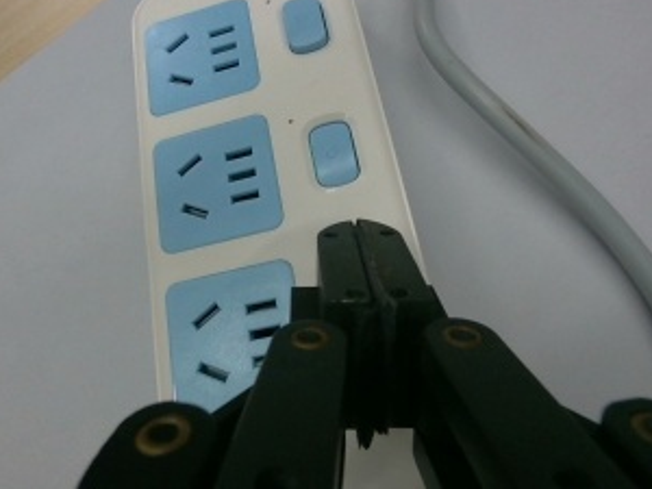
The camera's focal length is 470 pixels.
Which direction, left or right, should a viewer glance to move from the power strip @ [270, 161] over to the wooden strip @ [14, 9] in this picture?
left
If a person described the small blue button @ [335, 157] as being to the left of the wooden strip @ [14, 9] here, did they get it right?
no
If a lamp at the camera lit two equally pale objects, which would get less light, the wooden strip @ [14, 9] or the small blue button @ [335, 157]?
the wooden strip
Suppose the wooden strip @ [14, 9] and the small blue button @ [335, 157] were shifted, keeping their distances from the camera, so it looked straight through both. Which would be in front, the wooden strip @ [14, 9] or the small blue button @ [335, 157]?
the small blue button
